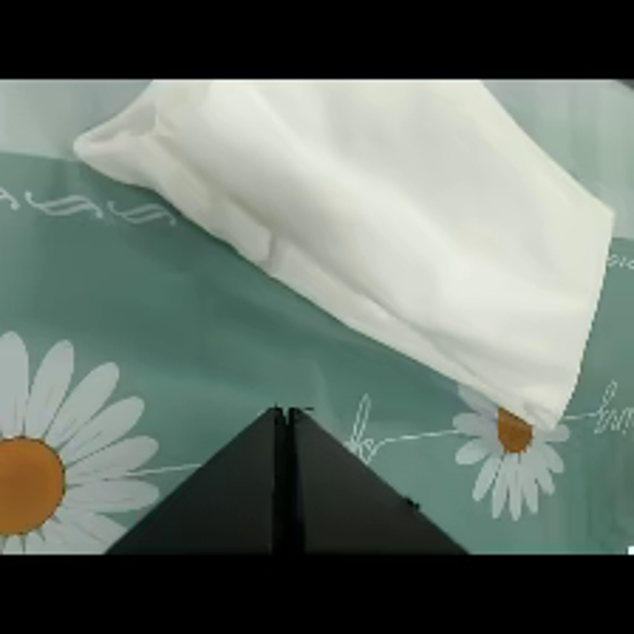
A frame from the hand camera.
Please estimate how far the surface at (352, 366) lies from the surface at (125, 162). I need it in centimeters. The distance is about 15.9 centimeters.
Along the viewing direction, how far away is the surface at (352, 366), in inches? I'd estimate 14.7 inches.
